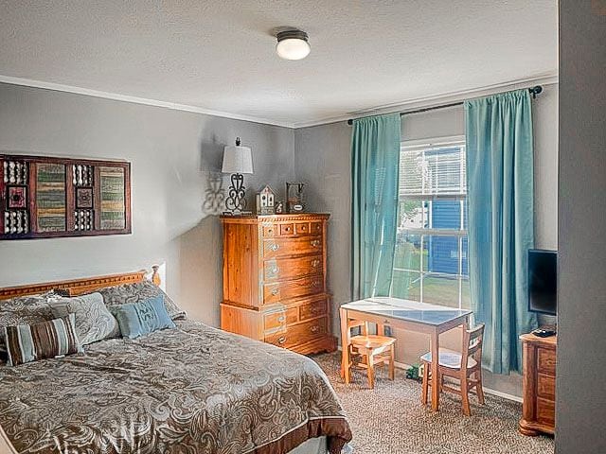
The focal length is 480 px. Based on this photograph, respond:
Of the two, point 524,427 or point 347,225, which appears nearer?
point 524,427

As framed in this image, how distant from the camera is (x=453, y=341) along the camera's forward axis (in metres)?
4.23

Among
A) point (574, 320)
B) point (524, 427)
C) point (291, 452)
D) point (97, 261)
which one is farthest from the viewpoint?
point (97, 261)

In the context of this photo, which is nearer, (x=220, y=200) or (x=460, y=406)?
(x=460, y=406)

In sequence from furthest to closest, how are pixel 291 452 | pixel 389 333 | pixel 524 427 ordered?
1. pixel 389 333
2. pixel 524 427
3. pixel 291 452

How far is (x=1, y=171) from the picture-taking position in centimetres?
344

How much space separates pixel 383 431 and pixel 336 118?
123 inches

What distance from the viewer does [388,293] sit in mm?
4637

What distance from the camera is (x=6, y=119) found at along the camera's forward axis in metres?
3.47

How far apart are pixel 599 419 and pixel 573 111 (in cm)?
67

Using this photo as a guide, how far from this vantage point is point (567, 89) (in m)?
1.07

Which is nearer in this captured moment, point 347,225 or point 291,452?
point 291,452

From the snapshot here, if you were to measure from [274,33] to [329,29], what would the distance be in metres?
0.31

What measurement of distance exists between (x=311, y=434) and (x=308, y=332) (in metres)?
2.25

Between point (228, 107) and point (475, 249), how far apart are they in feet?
8.44

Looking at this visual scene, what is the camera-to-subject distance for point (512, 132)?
3.69 meters

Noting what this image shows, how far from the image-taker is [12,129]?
3510 millimetres

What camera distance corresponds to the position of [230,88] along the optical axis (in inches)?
151

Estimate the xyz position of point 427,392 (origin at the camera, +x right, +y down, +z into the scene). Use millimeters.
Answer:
(981, 1302, 3801)

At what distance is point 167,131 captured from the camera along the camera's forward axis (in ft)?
14.5

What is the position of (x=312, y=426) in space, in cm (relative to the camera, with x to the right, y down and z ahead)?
(6, 111, 270)

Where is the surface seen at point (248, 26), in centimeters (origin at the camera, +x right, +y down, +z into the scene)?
(-28, -104, 250)

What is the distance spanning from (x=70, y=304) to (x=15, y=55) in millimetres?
1624
